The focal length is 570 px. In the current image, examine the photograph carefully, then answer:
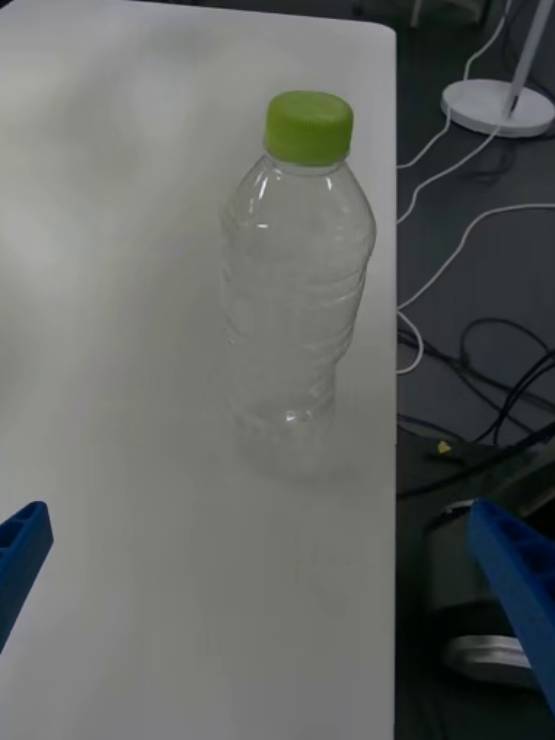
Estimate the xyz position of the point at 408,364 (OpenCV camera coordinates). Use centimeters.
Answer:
(31.8, -1.3, 139.8)

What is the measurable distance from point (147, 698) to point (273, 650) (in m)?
0.06

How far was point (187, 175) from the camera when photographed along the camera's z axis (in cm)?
55.0

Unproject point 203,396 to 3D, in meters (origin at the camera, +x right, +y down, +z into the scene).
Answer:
(-0.048, 0.017, 0.371)

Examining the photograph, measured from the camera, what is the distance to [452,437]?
1.25 metres

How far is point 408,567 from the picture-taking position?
784 millimetres

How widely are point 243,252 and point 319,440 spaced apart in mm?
163

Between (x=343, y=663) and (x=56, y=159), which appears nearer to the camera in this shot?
(x=343, y=663)

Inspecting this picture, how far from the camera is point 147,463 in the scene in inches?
13.21

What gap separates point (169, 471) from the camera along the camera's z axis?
333 millimetres

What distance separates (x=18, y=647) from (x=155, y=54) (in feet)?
2.42

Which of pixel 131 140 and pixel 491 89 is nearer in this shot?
pixel 131 140

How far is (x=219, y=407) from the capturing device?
1.202 ft

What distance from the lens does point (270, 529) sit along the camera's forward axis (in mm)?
313

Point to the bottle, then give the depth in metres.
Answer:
(294,309), 0.233 metres

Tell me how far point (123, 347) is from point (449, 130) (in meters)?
2.21

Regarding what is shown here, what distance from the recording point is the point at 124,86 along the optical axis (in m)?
0.68

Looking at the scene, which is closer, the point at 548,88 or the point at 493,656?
the point at 493,656
